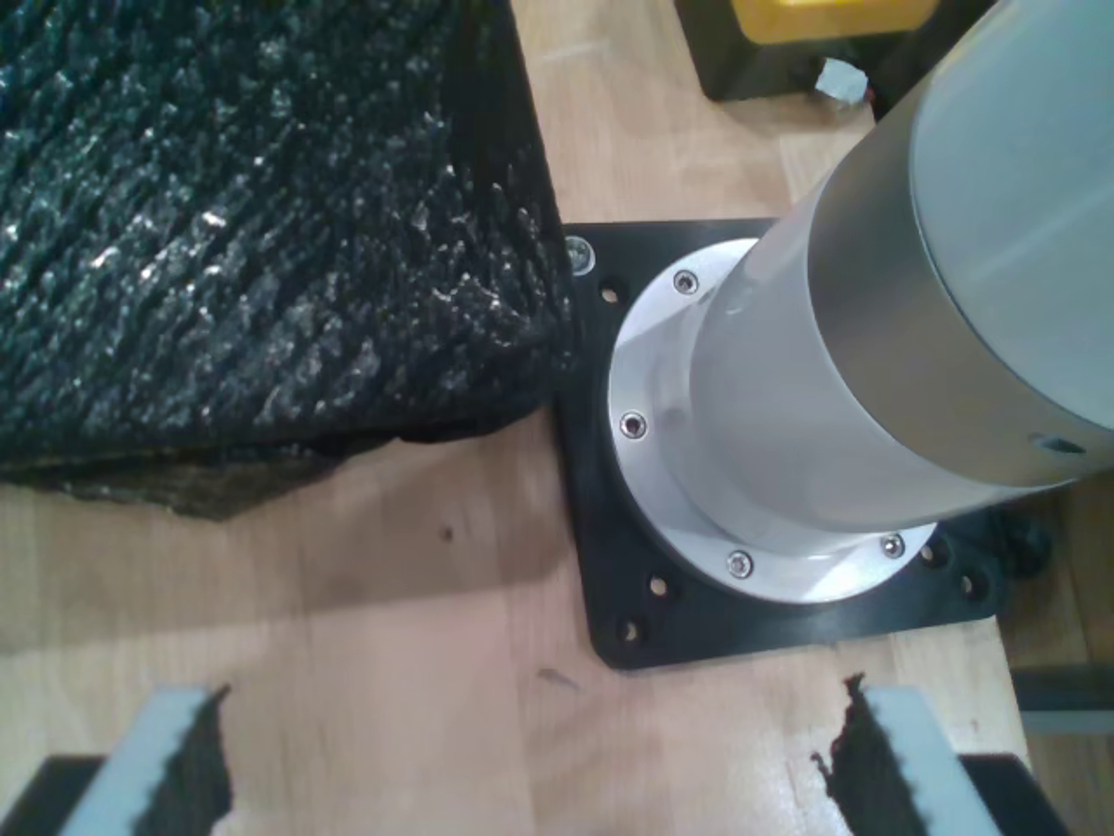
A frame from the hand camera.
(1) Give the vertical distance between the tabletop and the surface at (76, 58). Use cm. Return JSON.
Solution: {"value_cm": 9.8}
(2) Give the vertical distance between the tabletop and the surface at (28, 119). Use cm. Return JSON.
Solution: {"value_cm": 9.9}
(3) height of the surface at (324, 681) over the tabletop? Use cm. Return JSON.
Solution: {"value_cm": 0.0}
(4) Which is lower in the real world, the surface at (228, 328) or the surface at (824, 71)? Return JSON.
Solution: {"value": "surface at (824, 71)"}
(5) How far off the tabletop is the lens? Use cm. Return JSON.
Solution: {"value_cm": 31.9}
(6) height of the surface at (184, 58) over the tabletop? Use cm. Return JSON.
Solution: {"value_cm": 9.7}
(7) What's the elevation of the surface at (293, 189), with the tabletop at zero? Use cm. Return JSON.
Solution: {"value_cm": 10.0}
